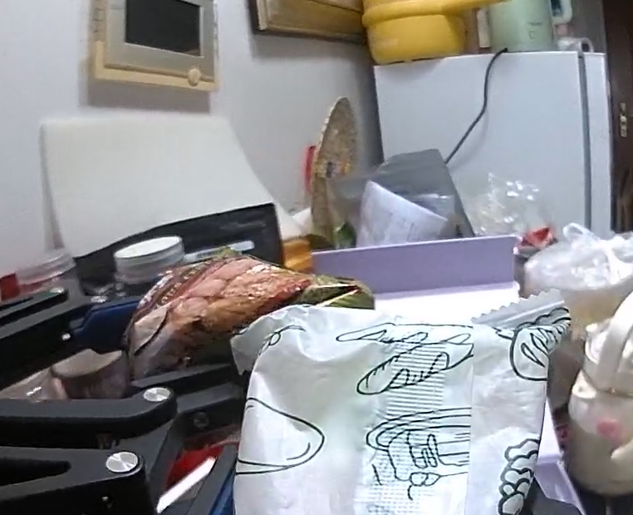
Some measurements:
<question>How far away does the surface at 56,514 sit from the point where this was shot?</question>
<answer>8.4 cm</answer>
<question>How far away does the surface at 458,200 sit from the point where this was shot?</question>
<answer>67.2 cm</answer>
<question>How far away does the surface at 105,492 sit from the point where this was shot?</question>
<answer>8.8 cm</answer>
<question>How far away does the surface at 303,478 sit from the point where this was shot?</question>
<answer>8.9 cm</answer>
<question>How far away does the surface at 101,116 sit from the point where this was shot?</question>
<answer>58.8 cm</answer>
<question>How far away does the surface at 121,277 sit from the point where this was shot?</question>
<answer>40.0 cm</answer>
